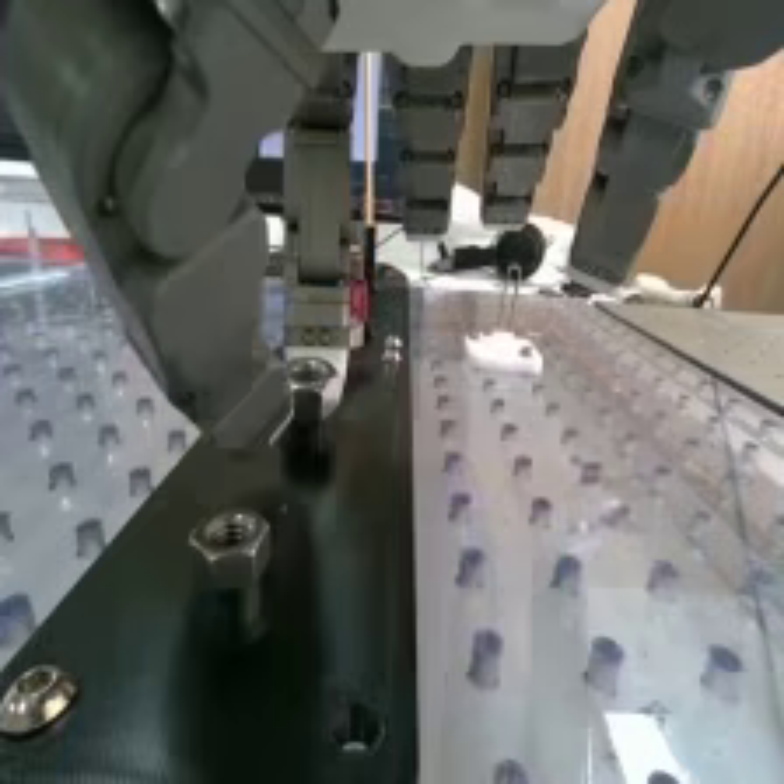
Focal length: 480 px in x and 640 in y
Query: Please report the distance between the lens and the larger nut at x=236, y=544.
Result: ~3.3 inches.
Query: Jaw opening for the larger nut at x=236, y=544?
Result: ~0.5 inches.
